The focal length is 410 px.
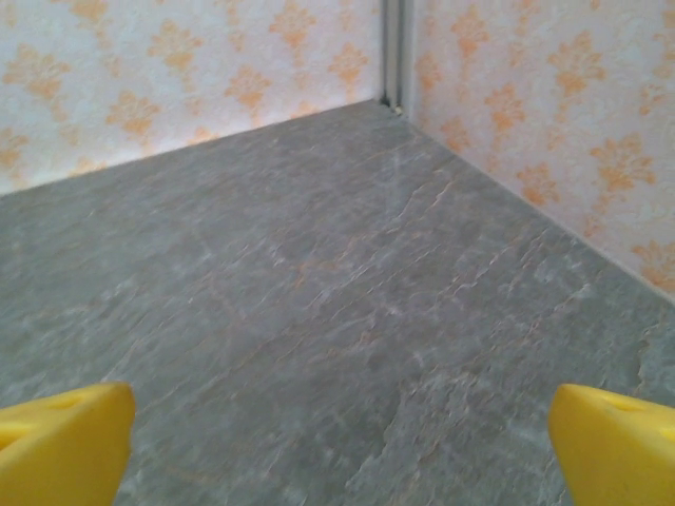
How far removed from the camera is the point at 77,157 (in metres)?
0.484

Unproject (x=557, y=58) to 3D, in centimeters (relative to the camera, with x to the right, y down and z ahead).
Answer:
(19.1, -16.9, 36.1)

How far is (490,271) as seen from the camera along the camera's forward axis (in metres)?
0.309

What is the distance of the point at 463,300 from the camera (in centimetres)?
28.9

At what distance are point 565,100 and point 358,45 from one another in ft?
0.977

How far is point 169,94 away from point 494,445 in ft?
1.612

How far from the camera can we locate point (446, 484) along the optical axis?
0.663ft

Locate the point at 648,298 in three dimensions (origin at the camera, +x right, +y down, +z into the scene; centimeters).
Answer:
(21.0, 3.4, 28.0)

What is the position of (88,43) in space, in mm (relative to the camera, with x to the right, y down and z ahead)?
(-267, -217, 429)

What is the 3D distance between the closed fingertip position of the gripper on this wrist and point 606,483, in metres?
0.052

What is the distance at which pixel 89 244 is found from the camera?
0.364 m

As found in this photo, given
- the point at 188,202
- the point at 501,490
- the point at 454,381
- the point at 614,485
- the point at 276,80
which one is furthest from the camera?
the point at 276,80

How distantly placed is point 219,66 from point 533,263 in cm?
41.8

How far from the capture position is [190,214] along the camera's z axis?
0.388 m

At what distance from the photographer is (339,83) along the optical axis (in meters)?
0.575

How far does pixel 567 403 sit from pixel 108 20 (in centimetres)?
52.4

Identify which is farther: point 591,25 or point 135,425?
point 591,25

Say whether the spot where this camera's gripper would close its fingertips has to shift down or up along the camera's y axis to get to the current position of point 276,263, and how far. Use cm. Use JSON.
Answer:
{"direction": "up", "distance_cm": 2.4}

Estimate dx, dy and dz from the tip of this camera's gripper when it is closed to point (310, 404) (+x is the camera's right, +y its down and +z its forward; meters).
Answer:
(-0.018, 0.055, 0.146)

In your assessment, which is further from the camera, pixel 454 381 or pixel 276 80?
pixel 276 80

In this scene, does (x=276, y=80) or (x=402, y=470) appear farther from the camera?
(x=276, y=80)

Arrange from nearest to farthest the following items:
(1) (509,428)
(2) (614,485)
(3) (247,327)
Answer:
(2) (614,485)
(1) (509,428)
(3) (247,327)

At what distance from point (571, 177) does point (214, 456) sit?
378 mm

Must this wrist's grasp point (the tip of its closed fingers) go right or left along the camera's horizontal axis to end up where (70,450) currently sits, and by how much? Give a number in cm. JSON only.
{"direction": "left", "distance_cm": 4.9}

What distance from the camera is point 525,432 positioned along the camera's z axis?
21.8cm

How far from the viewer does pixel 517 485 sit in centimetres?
20.0

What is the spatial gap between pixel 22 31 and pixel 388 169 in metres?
0.386
